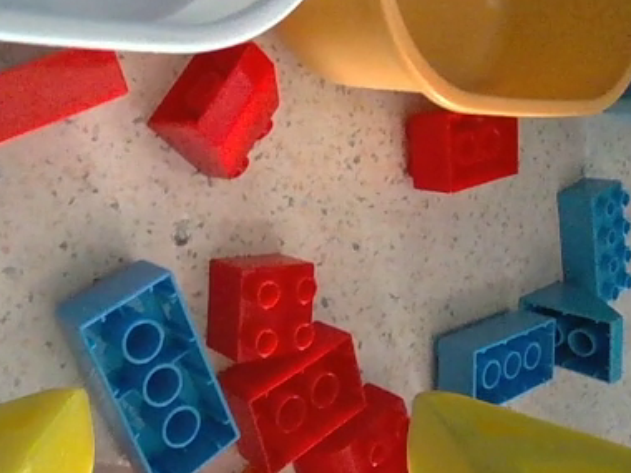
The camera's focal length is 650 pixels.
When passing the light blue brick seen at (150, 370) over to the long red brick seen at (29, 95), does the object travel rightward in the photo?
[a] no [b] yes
[a]
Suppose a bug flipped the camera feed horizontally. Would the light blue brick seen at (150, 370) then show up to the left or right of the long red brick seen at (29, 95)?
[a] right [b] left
[b]
